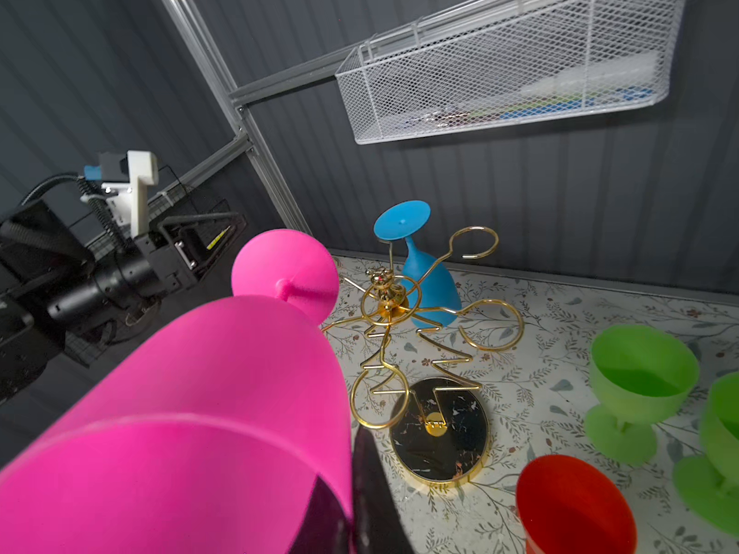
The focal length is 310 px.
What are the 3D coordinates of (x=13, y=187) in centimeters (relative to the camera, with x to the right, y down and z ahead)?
(-61.7, -14.4, 50.3)

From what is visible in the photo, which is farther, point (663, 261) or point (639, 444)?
point (663, 261)

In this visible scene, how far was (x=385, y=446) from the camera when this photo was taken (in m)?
0.52

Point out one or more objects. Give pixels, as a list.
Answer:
- red glass (573,502)
- blue glass (428,284)
- gold wine glass rack (384,293)
- pink wine glass (213,407)

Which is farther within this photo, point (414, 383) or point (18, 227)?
point (414, 383)

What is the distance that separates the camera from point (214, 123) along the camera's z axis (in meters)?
0.77

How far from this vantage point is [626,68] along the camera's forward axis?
0.34 metres

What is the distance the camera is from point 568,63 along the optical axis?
376 mm

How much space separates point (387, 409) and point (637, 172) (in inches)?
20.88

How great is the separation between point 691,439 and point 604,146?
38.2 cm

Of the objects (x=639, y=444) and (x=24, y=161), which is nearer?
(x=639, y=444)

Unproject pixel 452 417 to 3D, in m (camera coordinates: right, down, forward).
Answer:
(0.130, 0.208, 0.503)

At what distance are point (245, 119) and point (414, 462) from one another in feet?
2.73

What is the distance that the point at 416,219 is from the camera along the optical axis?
0.39 metres

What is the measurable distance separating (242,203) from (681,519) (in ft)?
3.19

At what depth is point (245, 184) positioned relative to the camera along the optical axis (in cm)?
86.2

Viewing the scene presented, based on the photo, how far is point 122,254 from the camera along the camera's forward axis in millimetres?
311

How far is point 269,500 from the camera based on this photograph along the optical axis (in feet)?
0.35
